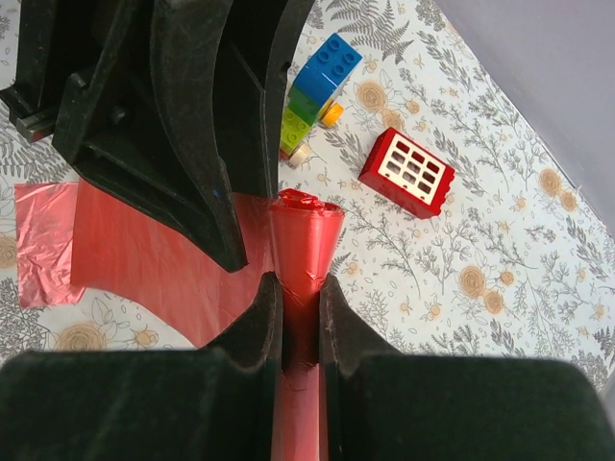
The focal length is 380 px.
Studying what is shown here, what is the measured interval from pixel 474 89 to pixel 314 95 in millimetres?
311

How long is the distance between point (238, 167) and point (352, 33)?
1.285 feet

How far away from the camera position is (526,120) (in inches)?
21.10

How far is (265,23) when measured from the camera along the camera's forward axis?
11.7cm

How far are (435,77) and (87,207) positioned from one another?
44.3cm

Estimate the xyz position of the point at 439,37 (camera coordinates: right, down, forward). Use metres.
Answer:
(0.179, -0.268, 0.509)

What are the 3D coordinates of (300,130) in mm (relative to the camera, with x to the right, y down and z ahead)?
(-8, -104, 374)

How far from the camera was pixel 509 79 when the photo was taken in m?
0.528

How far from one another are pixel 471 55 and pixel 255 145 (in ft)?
1.637

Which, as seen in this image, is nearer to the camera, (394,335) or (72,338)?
(72,338)

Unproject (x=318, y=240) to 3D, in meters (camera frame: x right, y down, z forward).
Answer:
(0.003, 0.002, 0.122)

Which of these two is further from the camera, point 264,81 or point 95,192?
point 95,192

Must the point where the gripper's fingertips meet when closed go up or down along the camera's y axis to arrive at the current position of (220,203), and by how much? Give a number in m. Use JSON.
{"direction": "up", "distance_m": 0.031}

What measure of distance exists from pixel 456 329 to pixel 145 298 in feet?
1.155

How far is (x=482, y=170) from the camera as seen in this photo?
0.500 m

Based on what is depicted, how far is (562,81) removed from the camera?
0.485 m

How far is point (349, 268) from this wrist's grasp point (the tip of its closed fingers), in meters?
0.280

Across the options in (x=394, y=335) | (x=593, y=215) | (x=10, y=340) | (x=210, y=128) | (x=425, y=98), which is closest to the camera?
(x=210, y=128)

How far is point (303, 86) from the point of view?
31.2 cm

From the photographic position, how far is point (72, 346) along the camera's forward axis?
1.101ft

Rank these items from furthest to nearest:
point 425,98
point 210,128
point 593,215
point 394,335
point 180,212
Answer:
point 593,215 > point 425,98 > point 394,335 > point 180,212 > point 210,128

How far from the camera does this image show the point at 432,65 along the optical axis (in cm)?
49.9

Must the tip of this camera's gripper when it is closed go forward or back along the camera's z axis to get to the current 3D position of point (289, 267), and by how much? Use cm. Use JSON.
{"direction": "back", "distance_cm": 2.5}

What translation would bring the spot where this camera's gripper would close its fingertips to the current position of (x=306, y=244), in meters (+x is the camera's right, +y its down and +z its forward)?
(0.001, -0.016, -0.028)

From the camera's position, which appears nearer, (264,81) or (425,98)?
(264,81)

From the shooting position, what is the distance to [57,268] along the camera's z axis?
33.9 cm
